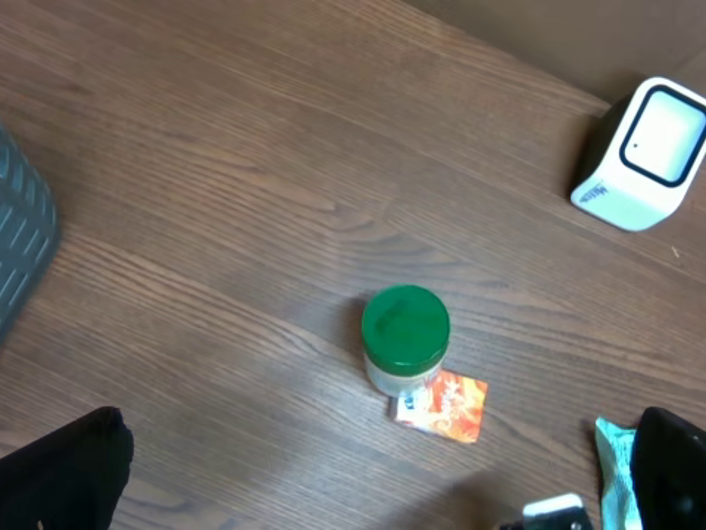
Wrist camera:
In the real world, how wide is the orange packet at x=441, y=410? Answer: It measures about 65 millimetres.
Determine the distance from the green-lidded jar at x=406, y=318 to the orange packet at x=441, y=410. Answer: roughly 102 millimetres
I'd like the distance from the camera to the green-lidded jar at x=406, y=318. Answer: 355 millimetres.
